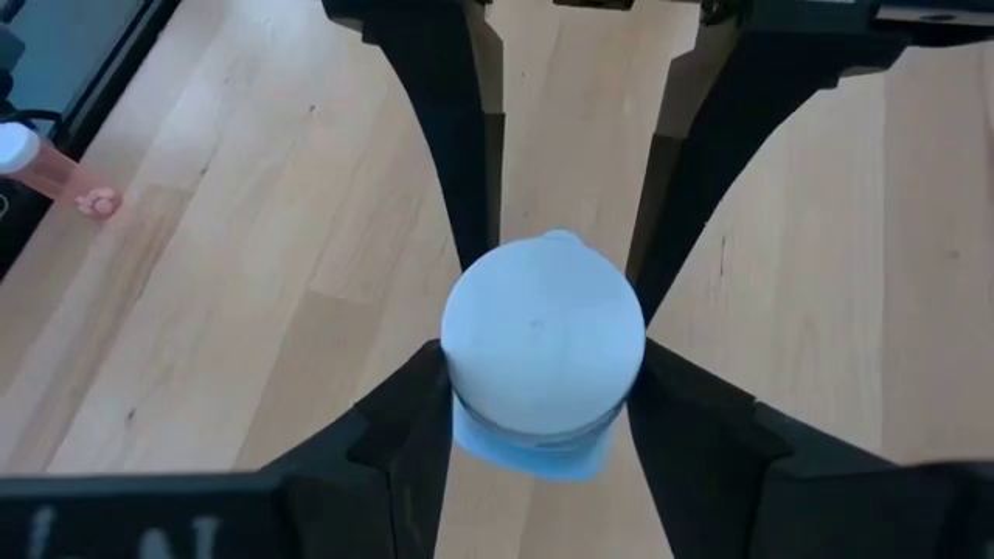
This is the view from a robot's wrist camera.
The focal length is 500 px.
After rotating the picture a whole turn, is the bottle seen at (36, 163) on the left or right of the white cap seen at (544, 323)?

left

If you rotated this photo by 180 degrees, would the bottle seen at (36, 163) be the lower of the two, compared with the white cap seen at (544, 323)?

yes

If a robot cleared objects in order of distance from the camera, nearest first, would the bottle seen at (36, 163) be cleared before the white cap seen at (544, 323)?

no

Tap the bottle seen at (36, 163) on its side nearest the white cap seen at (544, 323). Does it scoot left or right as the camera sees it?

left

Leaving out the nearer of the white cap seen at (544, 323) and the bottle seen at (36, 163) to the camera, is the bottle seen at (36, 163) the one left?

yes

